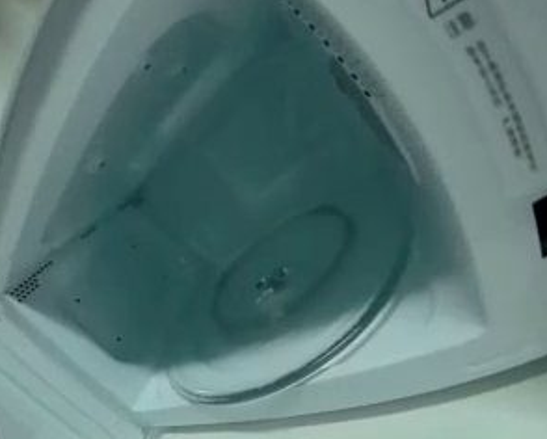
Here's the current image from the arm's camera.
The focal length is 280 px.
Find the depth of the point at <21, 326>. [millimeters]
About 172 millimeters.
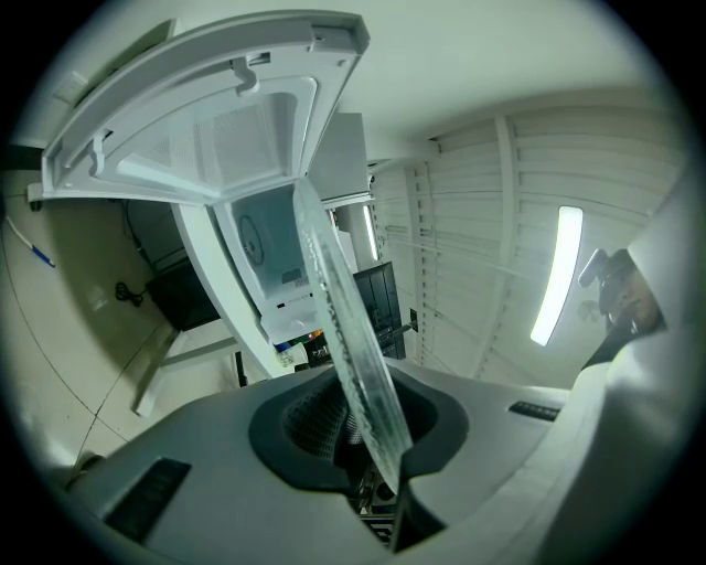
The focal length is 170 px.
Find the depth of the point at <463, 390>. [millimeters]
About 58 millimeters.
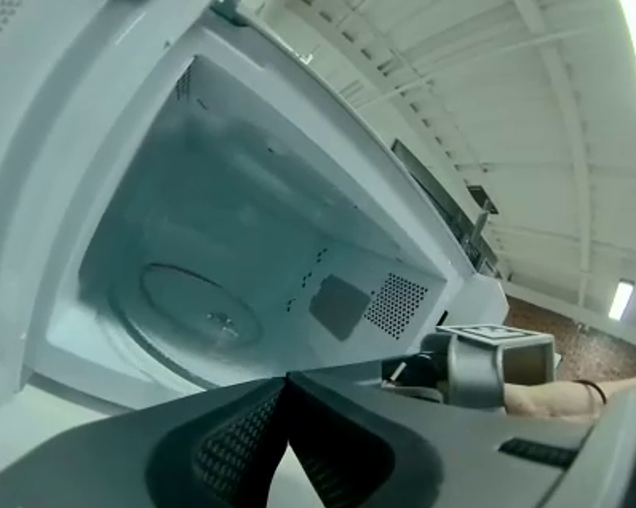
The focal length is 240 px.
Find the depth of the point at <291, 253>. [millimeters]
About 423 millimeters.
